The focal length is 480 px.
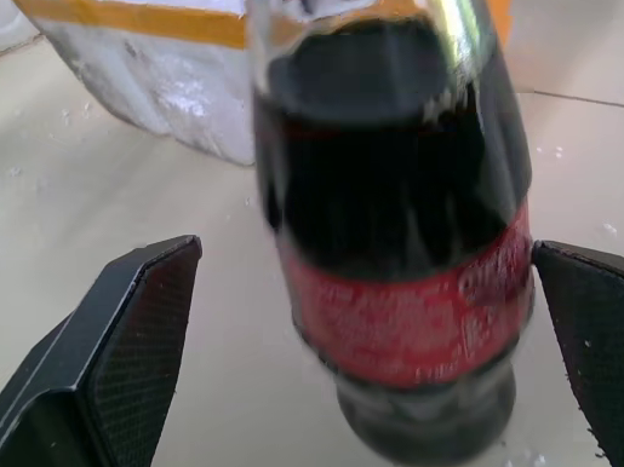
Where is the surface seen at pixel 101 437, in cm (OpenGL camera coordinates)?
(-2.7, -2.6, -5.9)

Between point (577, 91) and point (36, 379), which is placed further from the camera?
point (577, 91)

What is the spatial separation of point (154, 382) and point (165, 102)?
21.5 cm

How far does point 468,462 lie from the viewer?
0.136 m

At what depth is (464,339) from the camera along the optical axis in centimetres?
8.2

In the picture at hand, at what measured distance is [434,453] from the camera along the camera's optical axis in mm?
124

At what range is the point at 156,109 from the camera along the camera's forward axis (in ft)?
0.895

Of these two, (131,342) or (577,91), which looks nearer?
(131,342)

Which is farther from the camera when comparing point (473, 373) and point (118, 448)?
point (473, 373)

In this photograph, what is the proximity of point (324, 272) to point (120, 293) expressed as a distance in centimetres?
3.1

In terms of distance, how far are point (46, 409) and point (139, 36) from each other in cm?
20.8

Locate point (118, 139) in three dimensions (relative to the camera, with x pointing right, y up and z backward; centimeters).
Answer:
(-13.2, 6.4, -32.1)

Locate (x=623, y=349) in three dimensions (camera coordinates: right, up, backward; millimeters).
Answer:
(47, -17, -73)

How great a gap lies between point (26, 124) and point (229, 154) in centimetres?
22.3

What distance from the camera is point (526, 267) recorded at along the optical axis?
8.7 centimetres

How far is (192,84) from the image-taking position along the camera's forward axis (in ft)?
0.750

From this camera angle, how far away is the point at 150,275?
0.245 feet

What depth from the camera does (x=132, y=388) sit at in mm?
67

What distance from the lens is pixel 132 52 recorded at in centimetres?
23.7

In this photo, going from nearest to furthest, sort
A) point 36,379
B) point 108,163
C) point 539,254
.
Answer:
point 36,379, point 539,254, point 108,163

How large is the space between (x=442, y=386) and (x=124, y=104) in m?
0.270

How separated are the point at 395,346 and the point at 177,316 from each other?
1.52 inches

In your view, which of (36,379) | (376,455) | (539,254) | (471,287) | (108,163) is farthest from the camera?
(108,163)
